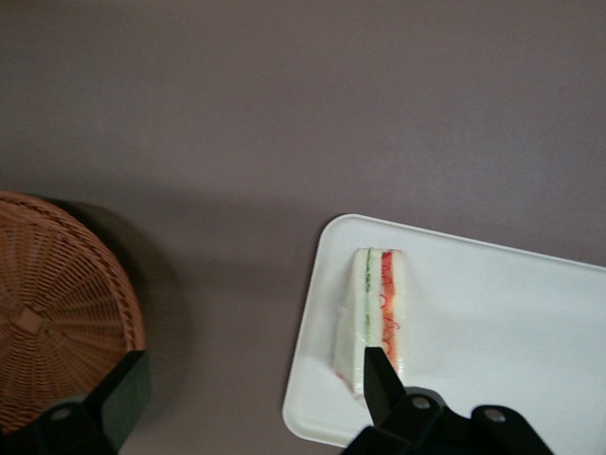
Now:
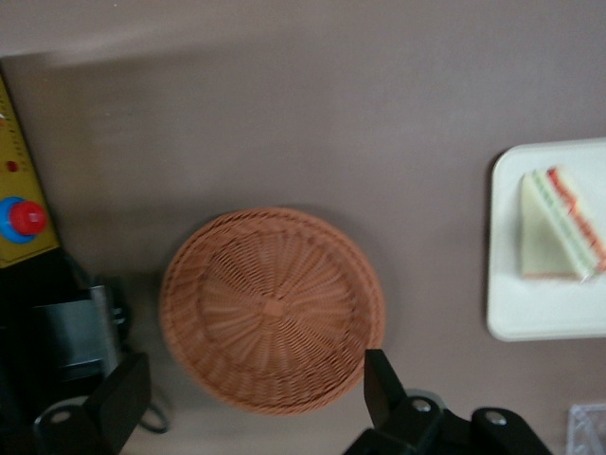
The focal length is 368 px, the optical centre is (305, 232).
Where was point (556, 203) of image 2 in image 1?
[373, 291]
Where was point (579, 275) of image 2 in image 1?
[355, 387]
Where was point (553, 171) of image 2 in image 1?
[388, 255]
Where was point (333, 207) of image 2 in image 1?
[133, 221]
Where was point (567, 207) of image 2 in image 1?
[383, 299]
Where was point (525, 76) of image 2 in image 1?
[380, 136]
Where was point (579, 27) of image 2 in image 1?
[445, 101]
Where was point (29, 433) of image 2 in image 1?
on the gripper
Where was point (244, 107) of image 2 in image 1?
[55, 73]
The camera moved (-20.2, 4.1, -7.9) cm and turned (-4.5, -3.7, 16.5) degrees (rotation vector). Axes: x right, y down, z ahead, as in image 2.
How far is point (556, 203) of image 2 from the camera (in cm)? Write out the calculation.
In image 1: (373, 291)
Lens distortion: small
Corrected for the turn = (373, 291) rotated by (4.5, 3.7, -16.5) degrees = (407, 237)
Disparity in x = 407 - 556 = -149 px
Pixels from centre = 407 - 305 = 102 px
Depth = (focal length * move right - pixels from centre * move ahead) / disparity = (368 * (-20.2) - 102 * (-7.9)) / (-149) = (-7433.6 - (-805.8)) / (-149) = -6627.8 / (-149) = 44.5 cm
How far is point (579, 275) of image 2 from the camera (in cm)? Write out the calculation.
In image 1: (355, 387)
Lens distortion: small
Corrected for the turn = (355, 387) rotated by (4.5, 3.7, -16.5) degrees = (415, 333)
Disparity in x = 415 - 579 = -164 px
Pixels from centre = 415 - 305 = 110 px
Depth = (focal length * move right - pixels from centre * move ahead) / disparity = (368 * (-20.2) - 110 * (-7.9)) / (-164) = (-7433.6 - (-869)) / (-164) = -6564.6 / (-164) = 40.0 cm
